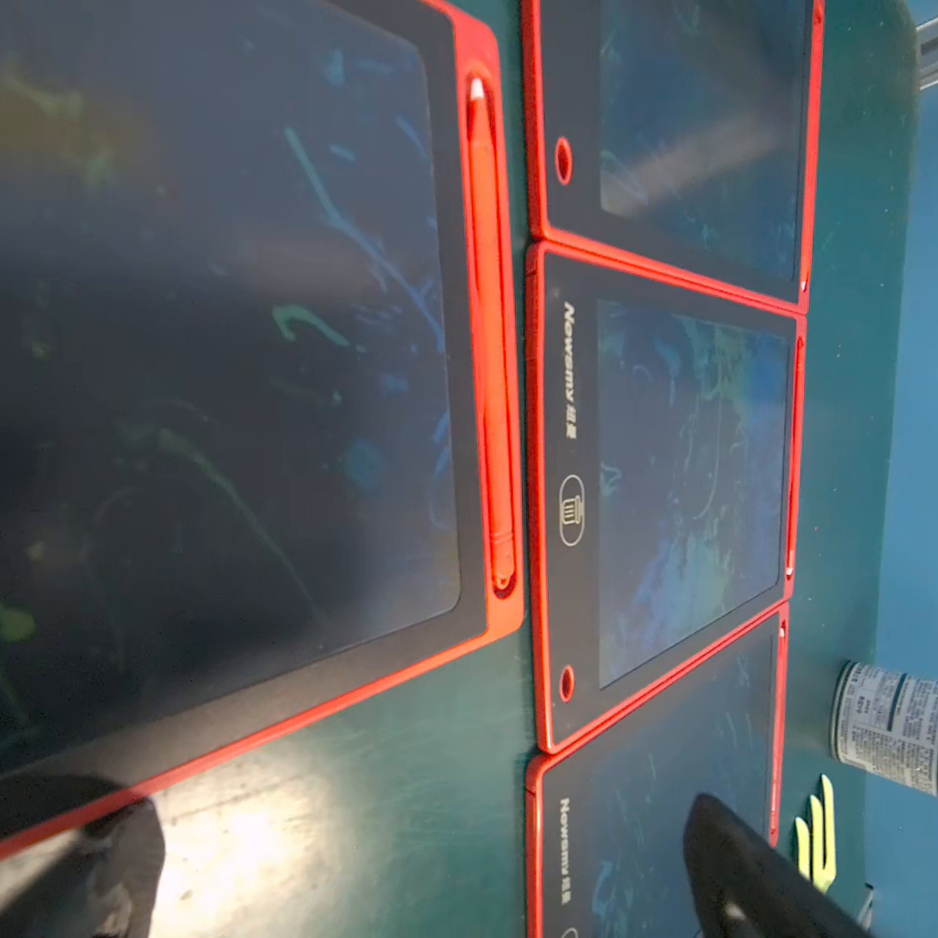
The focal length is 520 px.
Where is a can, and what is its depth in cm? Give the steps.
Pixel: (898, 714)
Opposite edges: (886, 778), (909, 675)
Apparent size = sqrt((909 - 886)^2 + (778 - 675)^2) = 106 px
True size: about 6.9 cm
Depth = focal length * true size / apparent size = 520 * 6.9 / 106 = 33.8 cm
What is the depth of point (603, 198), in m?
0.160
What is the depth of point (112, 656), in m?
0.088
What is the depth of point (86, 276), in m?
0.082
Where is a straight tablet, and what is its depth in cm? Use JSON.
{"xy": [101, 474], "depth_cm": 8.5}
